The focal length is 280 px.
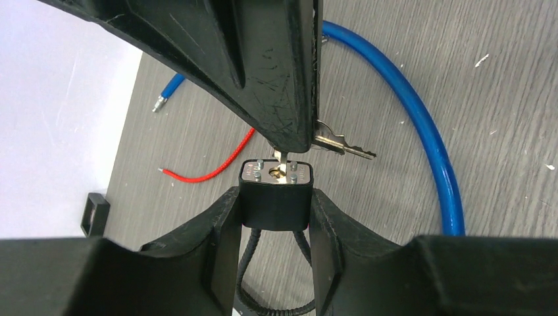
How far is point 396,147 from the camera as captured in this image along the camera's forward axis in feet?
0.694

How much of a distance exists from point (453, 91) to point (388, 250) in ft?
0.559

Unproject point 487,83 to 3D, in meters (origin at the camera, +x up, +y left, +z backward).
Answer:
(0.049, -0.134, -0.181)

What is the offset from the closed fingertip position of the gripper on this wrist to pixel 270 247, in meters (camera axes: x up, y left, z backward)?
(-0.067, 0.005, -0.123)

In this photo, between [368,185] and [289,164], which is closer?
[289,164]

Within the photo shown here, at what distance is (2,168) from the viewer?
442 millimetres

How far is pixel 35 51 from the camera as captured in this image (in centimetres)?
43.7

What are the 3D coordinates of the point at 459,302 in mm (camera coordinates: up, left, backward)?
(-16, -20, -31)

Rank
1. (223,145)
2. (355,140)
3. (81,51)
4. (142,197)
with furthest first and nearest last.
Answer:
(81,51) → (142,197) → (223,145) → (355,140)

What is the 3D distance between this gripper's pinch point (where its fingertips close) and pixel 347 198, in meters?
0.101

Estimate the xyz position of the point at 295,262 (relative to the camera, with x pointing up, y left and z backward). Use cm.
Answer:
(-9.2, -1.4, -25.2)

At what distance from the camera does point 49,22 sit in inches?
17.35

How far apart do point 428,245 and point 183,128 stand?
1.291 ft

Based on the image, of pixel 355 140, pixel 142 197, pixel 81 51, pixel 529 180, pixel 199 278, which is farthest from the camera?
pixel 81 51

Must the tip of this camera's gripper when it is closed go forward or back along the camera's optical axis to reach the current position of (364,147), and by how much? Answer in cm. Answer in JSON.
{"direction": "forward", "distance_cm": 7.9}

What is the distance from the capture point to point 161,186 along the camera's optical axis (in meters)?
0.412

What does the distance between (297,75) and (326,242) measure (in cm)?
5.3

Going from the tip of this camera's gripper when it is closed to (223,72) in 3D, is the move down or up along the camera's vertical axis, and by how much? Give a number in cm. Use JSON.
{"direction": "up", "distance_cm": 4.7}

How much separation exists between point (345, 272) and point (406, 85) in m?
0.178

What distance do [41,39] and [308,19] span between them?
0.545 meters

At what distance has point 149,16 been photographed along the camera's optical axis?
3.44 inches

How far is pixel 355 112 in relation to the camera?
9.33 inches

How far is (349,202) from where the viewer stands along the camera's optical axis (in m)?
0.229

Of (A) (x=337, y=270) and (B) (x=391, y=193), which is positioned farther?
(B) (x=391, y=193)

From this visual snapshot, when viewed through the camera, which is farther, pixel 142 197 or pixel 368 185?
pixel 142 197

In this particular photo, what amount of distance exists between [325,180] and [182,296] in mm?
196

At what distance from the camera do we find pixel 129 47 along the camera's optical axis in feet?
1.730
